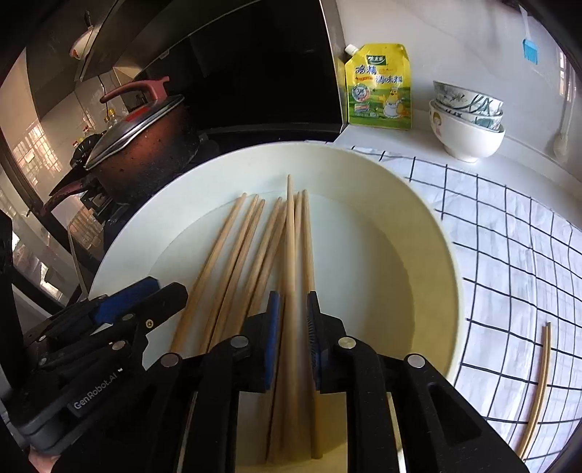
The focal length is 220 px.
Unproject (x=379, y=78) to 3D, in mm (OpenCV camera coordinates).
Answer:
(162, -314, 301)

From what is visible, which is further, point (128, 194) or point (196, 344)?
point (128, 194)

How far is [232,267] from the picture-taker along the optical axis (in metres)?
0.194

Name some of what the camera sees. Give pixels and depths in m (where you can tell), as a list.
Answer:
- checked cloth [509, 237]
- plate [418, 226]: 0.132 m

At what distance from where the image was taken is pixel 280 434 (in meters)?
0.103

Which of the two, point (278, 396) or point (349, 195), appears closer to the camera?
point (278, 396)

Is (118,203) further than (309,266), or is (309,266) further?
(118,203)

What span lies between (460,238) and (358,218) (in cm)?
11.8

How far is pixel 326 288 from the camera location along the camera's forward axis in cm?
16.7

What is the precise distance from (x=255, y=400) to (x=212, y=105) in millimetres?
604

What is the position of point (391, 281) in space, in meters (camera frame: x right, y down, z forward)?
(0.076, 0.025, 0.157)

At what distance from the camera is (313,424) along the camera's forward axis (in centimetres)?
10.6

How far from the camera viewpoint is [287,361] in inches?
5.14

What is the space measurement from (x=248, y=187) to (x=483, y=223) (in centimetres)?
27.9

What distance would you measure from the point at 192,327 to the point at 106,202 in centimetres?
60.7

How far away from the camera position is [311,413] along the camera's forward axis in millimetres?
110

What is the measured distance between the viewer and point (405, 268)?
16.0 centimetres

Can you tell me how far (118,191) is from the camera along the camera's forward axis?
242mm
